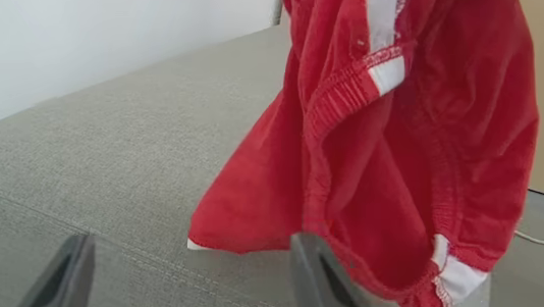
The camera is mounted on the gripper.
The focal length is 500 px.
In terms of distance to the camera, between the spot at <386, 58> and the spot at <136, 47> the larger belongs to the spot at <136, 47>.
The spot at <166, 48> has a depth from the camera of 1059 mm.
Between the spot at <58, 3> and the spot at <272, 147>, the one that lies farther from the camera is the spot at <58, 3>.
